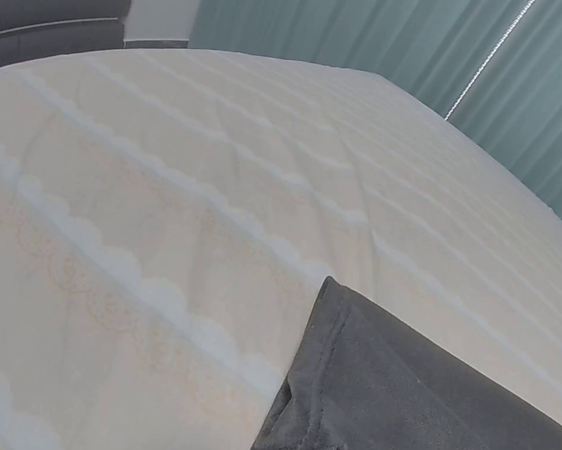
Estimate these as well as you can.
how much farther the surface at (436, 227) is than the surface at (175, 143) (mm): 59
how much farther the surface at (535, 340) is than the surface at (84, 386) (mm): 123
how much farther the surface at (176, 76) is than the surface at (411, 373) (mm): 220
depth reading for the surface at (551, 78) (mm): 1031
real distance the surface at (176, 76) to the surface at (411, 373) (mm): 386
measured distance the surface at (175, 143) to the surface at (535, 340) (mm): 365
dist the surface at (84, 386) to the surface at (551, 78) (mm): 1730
